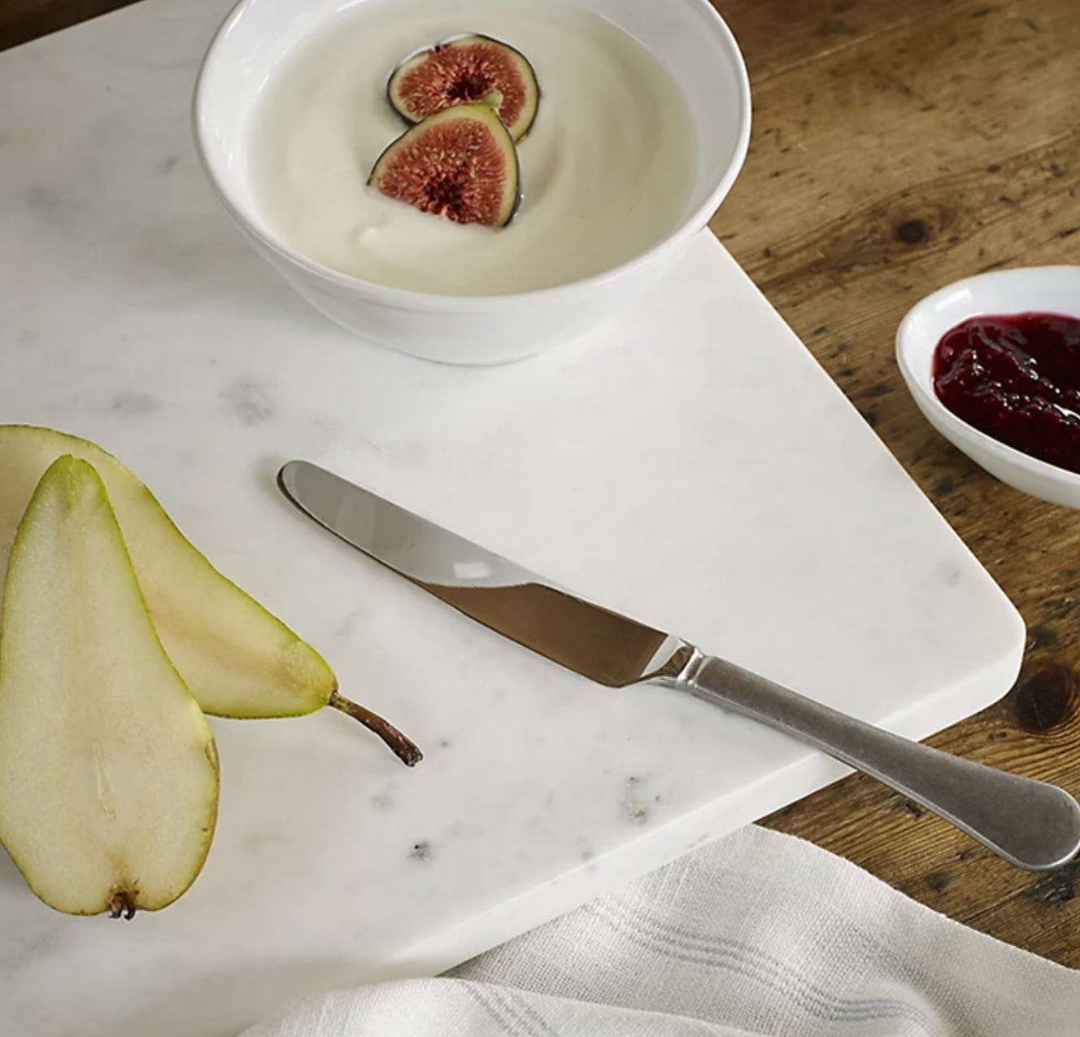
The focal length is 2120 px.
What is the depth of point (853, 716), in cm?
53.6
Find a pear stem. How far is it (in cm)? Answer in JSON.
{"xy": [381, 729], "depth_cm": 52.3}
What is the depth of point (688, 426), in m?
0.585
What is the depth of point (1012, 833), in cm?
51.2
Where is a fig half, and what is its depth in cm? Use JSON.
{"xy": [467, 81], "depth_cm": 59.4}
